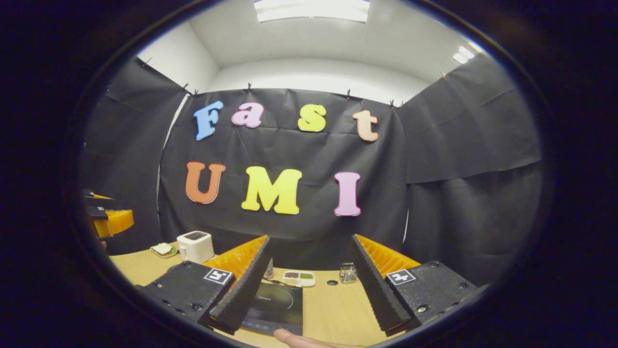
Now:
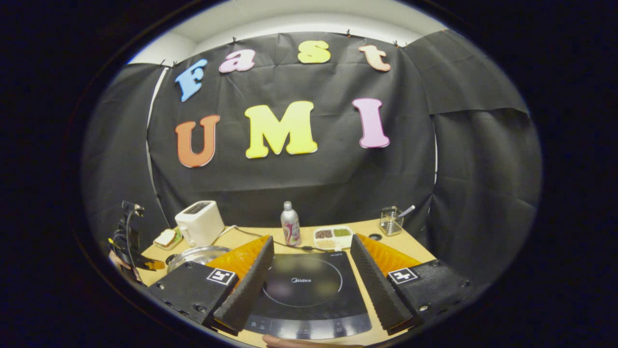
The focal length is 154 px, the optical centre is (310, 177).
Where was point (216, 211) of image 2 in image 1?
[210, 242]
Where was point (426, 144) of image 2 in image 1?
[397, 211]
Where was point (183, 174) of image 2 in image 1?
[186, 205]
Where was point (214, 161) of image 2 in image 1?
[215, 203]
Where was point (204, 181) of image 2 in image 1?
[204, 217]
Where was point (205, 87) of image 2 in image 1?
[217, 133]
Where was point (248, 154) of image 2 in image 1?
[243, 206]
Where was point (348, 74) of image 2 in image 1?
[337, 146]
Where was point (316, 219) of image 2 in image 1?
[287, 264]
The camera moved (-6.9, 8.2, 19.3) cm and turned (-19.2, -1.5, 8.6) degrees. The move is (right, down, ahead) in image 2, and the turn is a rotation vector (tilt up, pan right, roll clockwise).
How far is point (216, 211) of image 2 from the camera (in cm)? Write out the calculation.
In image 1: (210, 242)
Lens distortion: too large to triangulate
Depth ≈ 59.3 cm
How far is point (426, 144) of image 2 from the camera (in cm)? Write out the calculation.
In image 1: (397, 211)
Lens distortion: too large to triangulate
Depth ≈ 70.0 cm
